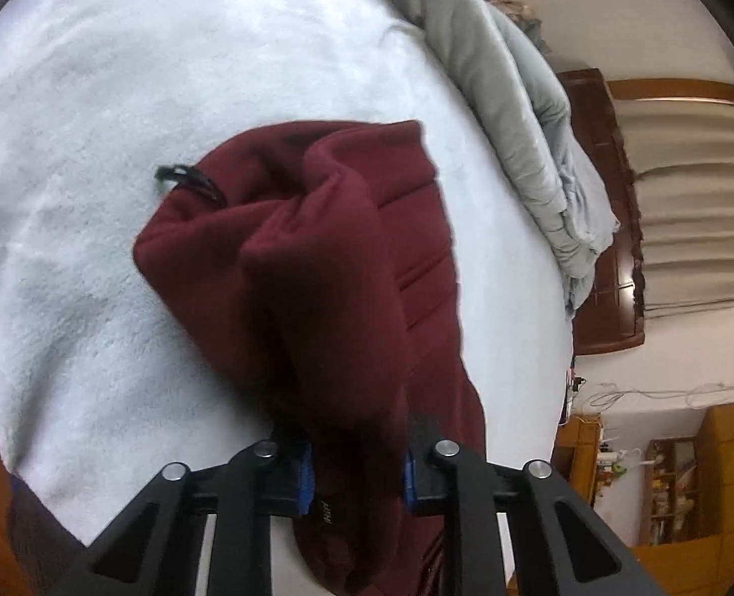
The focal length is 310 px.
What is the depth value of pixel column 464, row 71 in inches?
Around 15.2 inches
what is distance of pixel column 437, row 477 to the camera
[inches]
Around 2.7 inches
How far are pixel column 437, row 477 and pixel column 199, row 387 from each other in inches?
Around 3.5 inches
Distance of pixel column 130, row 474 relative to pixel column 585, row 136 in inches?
Around 83.0 inches
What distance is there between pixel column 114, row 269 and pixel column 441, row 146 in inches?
Around 12.2 inches
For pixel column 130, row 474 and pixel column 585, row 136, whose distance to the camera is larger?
Pixel column 585, row 136
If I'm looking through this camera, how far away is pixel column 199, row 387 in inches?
Around 3.9 inches
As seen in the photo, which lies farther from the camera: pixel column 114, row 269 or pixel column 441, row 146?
Pixel column 441, row 146
